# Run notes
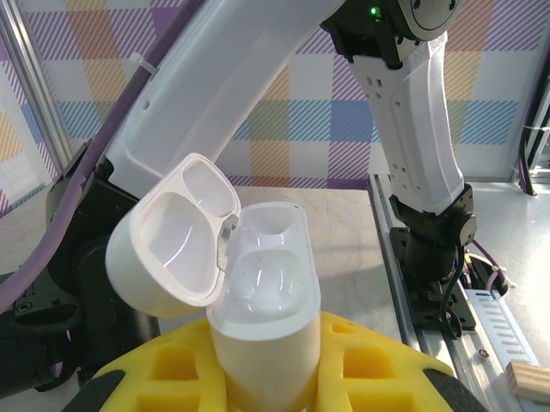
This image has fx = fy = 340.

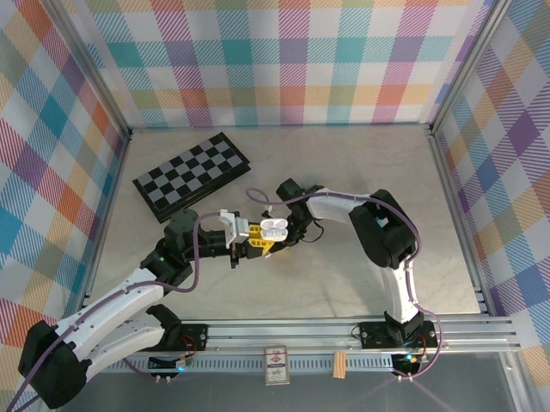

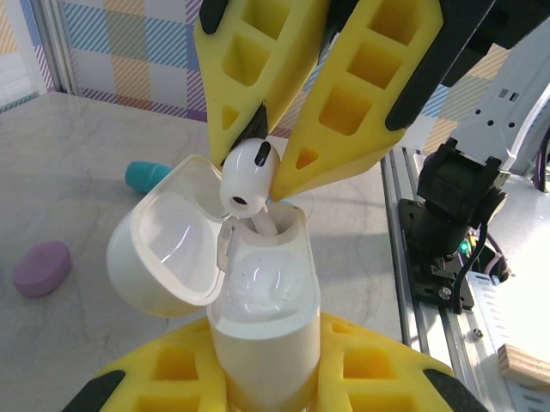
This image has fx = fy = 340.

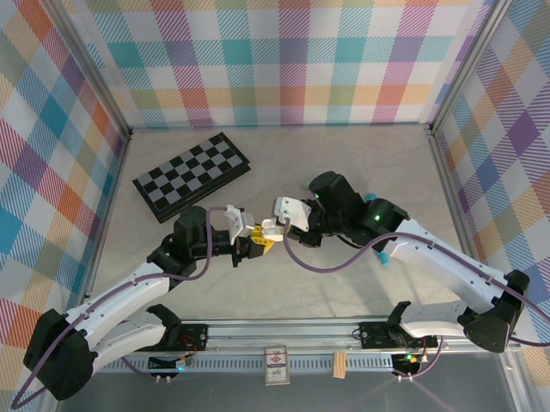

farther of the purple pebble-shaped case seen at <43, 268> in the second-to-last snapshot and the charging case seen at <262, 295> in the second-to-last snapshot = the purple pebble-shaped case
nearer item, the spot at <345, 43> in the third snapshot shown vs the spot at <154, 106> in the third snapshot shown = the spot at <345, 43> in the third snapshot shown
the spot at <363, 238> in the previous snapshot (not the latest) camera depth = 46.6 cm
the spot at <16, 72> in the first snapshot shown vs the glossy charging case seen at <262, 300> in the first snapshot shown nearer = the glossy charging case seen at <262, 300> in the first snapshot shown
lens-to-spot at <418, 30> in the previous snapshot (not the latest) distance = 7.6 cm
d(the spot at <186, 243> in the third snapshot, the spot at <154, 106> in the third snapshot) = 79.9 cm
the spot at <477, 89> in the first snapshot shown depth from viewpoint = 63.2 cm
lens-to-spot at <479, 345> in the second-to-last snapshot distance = 35.2 cm
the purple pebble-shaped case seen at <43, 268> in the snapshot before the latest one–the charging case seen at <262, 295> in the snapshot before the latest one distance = 35.3 cm
